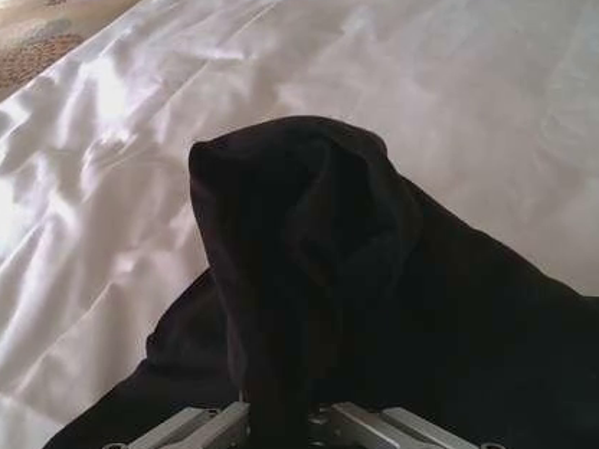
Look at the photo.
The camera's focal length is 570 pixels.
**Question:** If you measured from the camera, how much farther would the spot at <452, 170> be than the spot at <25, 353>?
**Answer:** 6.1 centimeters

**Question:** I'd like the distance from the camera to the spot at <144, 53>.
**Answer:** 63.1 centimeters

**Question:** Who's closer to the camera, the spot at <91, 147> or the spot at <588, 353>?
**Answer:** the spot at <588, 353>

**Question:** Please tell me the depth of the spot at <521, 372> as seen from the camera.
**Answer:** 25.2 centimeters

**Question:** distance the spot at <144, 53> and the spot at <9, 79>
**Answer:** 236.5 centimeters

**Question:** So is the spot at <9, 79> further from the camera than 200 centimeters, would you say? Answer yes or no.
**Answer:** yes

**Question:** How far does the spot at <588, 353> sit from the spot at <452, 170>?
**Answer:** 16.9 centimeters

